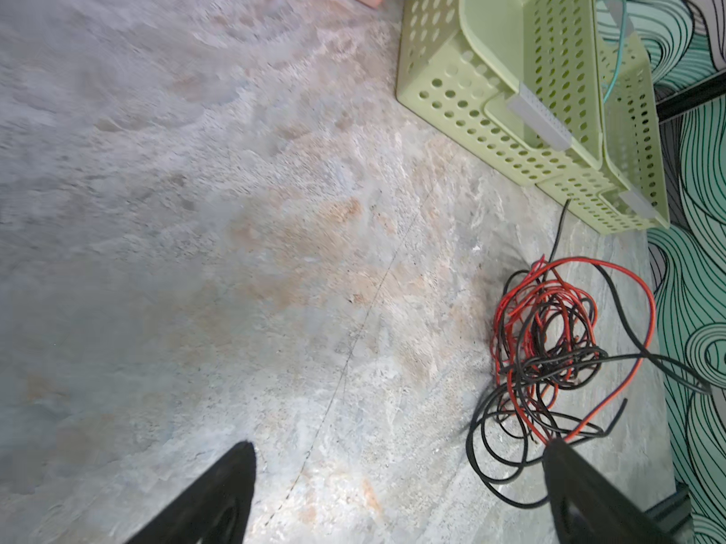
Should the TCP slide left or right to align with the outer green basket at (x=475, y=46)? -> right
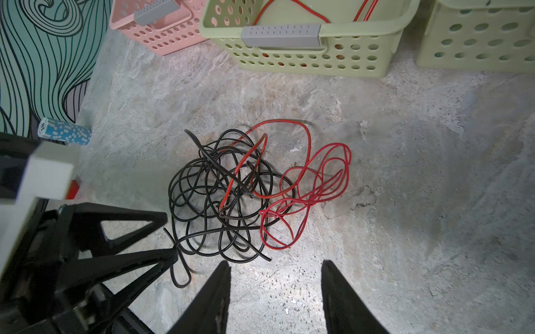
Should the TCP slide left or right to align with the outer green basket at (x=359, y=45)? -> right
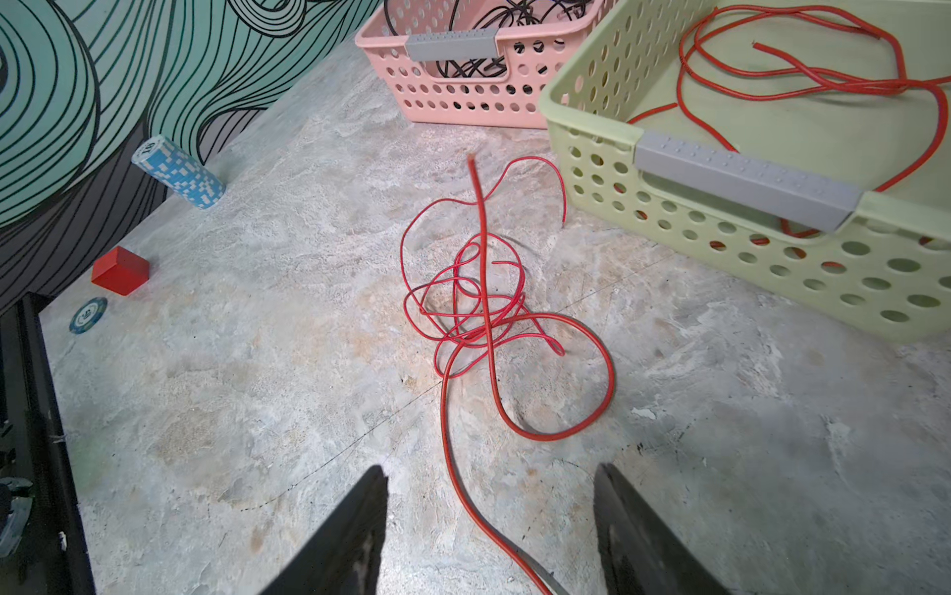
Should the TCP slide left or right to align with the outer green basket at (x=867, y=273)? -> right
